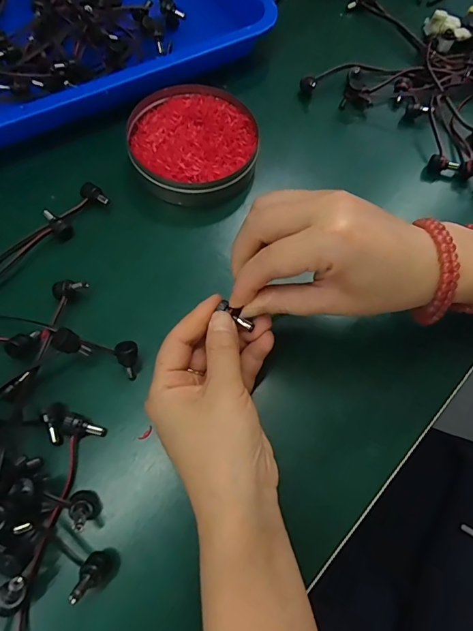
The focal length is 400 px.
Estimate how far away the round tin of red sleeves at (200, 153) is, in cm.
31.6
